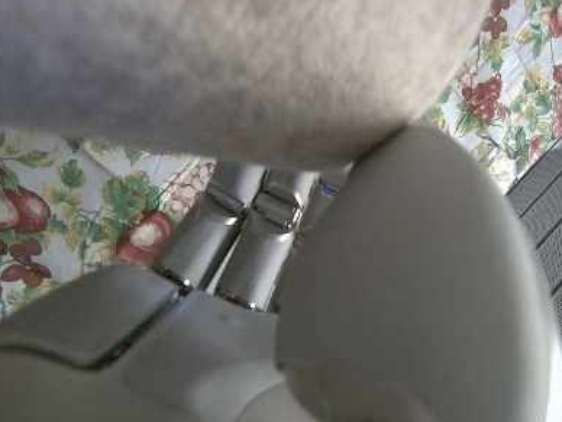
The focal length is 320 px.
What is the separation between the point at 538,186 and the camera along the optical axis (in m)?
1.565

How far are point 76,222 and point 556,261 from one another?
1.610 metres

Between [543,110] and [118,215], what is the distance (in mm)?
827

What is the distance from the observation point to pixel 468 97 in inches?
23.74

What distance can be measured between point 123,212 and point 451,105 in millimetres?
607

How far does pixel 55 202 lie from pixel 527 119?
2.830 ft

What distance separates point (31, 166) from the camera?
1.675 feet

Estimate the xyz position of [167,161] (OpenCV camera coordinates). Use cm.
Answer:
(-16.7, -6.7, 52.9)

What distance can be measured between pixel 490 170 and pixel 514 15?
279 mm

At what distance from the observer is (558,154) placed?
1623 millimetres

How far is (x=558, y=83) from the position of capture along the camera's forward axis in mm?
615

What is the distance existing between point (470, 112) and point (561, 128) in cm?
23.3

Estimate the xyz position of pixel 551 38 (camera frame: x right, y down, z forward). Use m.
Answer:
(0.557, -0.330, 0.600)

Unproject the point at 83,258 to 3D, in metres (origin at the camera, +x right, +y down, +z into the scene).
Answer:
(-0.294, 0.070, 0.542)

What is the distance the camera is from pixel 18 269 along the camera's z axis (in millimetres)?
533

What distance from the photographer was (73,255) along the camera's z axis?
21.30 inches

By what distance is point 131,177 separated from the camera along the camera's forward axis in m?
0.519

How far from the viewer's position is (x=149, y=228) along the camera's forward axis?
1.738 feet
